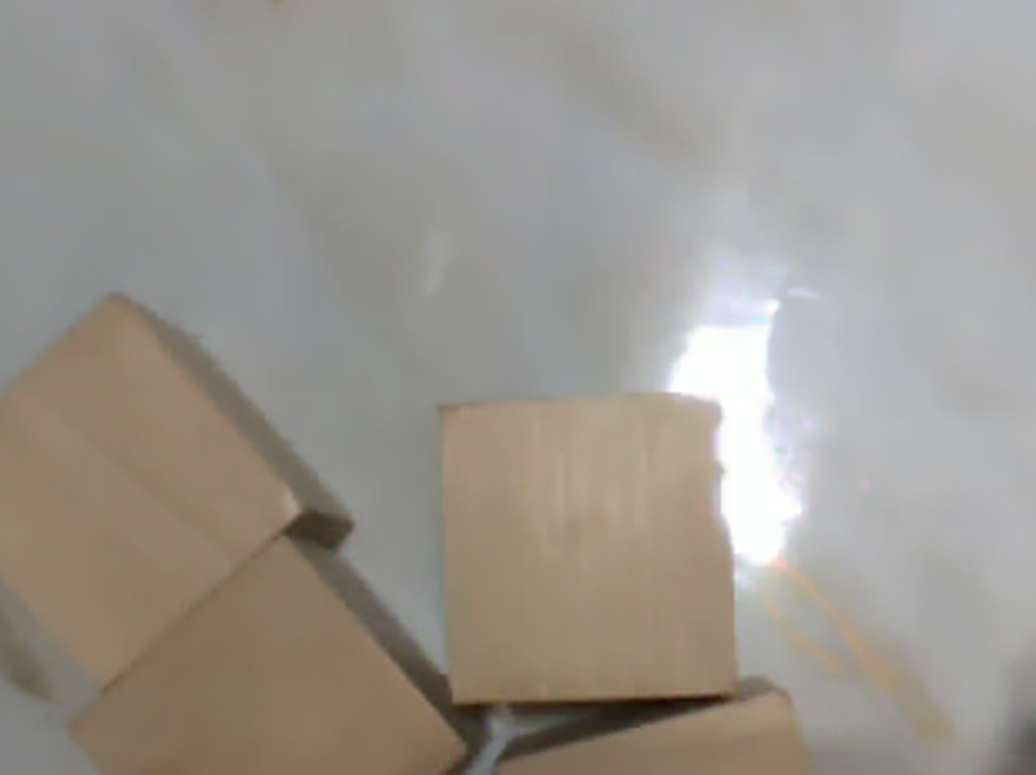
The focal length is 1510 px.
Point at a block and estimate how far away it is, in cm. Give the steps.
Pixel: (588, 582)
Opposite edges: (582, 401), (593, 700)
Size in the image = sqrt((593 - 582)^2 + (700 - 401)^2) = 299 px
True size: about 4.9 cm
Depth = focal length * true size / size in the image = 1510 * 4.9 / 299 = 24.7 cm
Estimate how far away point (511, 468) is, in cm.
25.0
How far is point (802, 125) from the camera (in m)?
0.297
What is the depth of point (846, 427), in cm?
29.5
